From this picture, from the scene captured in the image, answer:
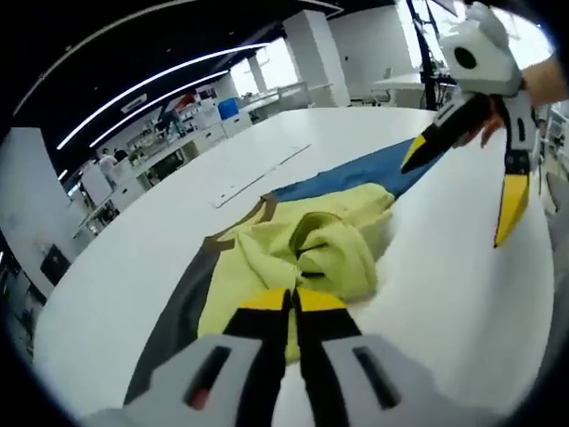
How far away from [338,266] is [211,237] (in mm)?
220

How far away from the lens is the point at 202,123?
2.190 metres

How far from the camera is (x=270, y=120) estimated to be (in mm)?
982

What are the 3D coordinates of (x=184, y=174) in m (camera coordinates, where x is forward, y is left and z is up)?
(0.698, 0.400, 0.150)

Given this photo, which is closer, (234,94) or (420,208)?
(420,208)

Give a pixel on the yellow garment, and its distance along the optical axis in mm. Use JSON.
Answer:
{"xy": [309, 245], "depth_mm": 191}

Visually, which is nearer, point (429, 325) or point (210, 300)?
point (429, 325)

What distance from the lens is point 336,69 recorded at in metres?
3.528

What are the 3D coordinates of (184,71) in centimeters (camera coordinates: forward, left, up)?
(424.9, 312.4, 429.1)

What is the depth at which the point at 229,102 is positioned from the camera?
225.4 cm

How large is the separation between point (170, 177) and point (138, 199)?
0.197 metres

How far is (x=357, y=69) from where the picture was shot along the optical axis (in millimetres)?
3792

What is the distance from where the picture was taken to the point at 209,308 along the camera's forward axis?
0.200 meters

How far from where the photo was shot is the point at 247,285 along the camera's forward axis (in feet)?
0.701

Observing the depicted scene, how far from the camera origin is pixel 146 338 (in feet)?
0.596

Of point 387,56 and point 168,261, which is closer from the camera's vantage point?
point 168,261

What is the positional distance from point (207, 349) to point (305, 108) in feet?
9.218

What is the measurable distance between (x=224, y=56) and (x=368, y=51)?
4.347 metres
